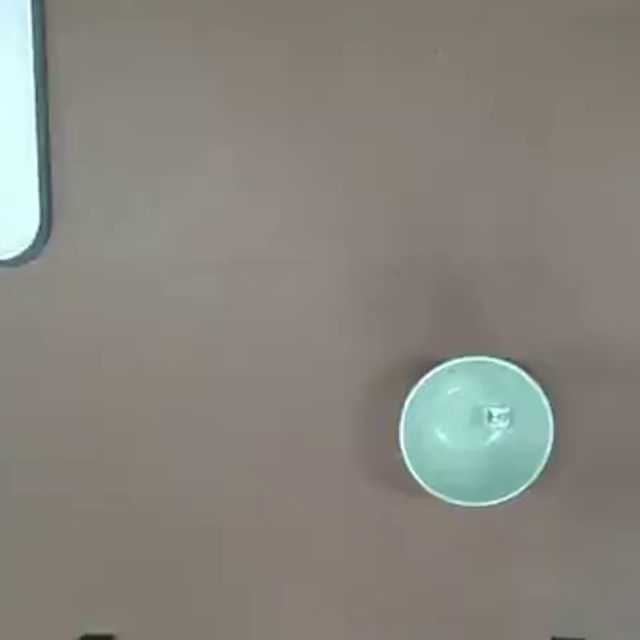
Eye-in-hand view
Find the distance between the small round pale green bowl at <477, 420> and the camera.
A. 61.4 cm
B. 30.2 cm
A
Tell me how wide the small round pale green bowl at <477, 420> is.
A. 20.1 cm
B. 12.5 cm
B
